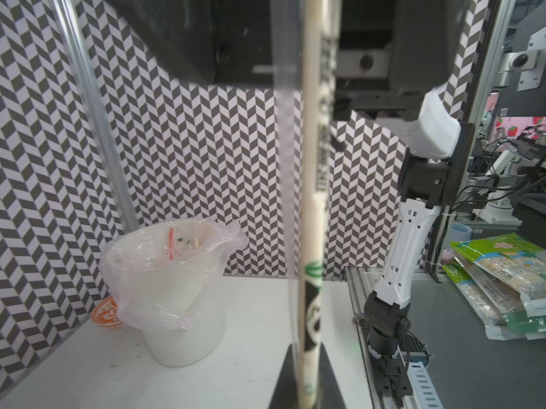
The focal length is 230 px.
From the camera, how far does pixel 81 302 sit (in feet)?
2.008

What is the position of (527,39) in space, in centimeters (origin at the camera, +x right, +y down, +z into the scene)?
(63.2, -38.9, 53.8)

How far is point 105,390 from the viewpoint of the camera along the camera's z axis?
1.467 ft

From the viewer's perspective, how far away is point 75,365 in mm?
497

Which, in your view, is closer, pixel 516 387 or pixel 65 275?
pixel 516 387

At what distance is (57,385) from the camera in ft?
1.516

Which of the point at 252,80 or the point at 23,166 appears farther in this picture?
the point at 23,166

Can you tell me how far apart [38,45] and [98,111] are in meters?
0.137

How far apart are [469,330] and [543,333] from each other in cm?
15.5

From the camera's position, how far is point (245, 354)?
488 millimetres

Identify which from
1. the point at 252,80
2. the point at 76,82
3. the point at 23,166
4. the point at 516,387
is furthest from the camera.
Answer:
the point at 76,82

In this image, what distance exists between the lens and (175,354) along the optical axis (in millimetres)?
453

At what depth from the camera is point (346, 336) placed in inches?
20.43

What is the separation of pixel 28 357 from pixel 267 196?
613 mm

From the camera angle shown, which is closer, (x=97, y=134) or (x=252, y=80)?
(x=252, y=80)

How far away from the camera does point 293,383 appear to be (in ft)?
0.212

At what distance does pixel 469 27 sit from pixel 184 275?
2.593 feet

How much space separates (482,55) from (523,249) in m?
0.501

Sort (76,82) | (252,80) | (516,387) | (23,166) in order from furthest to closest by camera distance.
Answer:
(76,82)
(23,166)
(516,387)
(252,80)

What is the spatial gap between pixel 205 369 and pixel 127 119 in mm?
613

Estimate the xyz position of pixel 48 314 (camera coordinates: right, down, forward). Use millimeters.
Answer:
(-494, 229, 541)

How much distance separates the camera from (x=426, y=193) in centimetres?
37.3

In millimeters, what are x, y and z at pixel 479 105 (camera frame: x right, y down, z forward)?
(512, -231, 537)
